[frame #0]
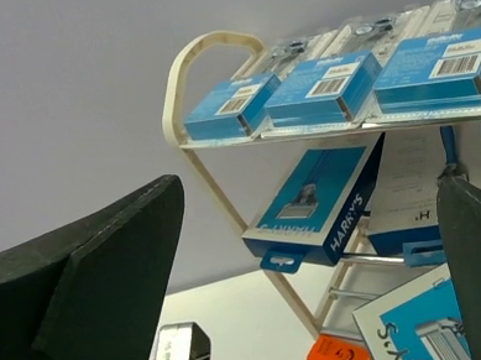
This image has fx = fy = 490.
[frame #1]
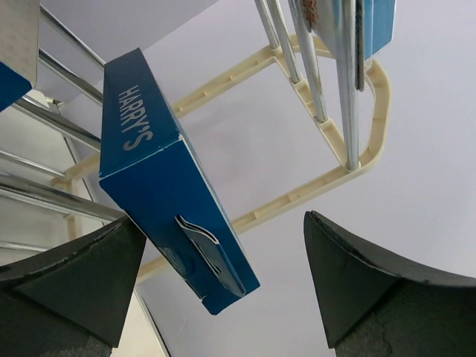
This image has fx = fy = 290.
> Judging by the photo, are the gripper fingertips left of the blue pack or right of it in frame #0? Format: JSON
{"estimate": "left"}
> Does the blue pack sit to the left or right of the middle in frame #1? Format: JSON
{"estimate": "left"}
